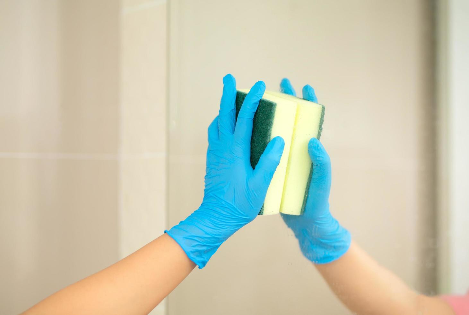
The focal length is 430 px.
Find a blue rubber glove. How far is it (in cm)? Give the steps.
Pixel: (228, 177)
Endpoints: (201, 267), (259, 81)
Span in the image = sqrt((259 - 201)^2 + (267 - 81)^2) = 195 px
Real span ≈ 20.5 cm
Distance from the camera = focal length * real span / span in the image = 430 * 20.5 / 195 = 45.2 cm
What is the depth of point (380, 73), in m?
0.42
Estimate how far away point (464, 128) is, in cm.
36.4
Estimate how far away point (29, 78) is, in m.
0.57
